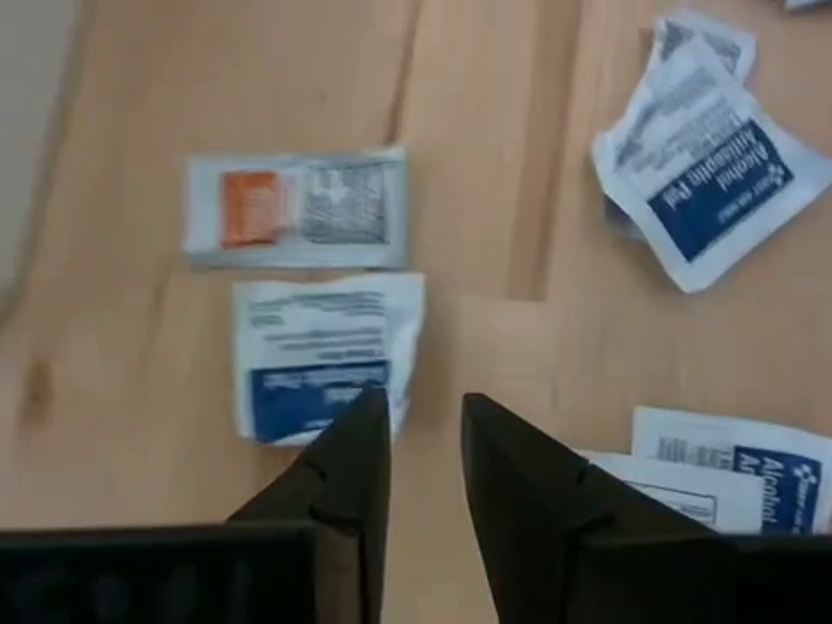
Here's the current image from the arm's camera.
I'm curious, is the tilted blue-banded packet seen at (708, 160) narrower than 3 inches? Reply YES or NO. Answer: YES
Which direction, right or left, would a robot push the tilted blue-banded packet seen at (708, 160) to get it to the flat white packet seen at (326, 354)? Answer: Left
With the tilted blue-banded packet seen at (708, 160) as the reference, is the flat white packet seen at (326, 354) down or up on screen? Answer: Down
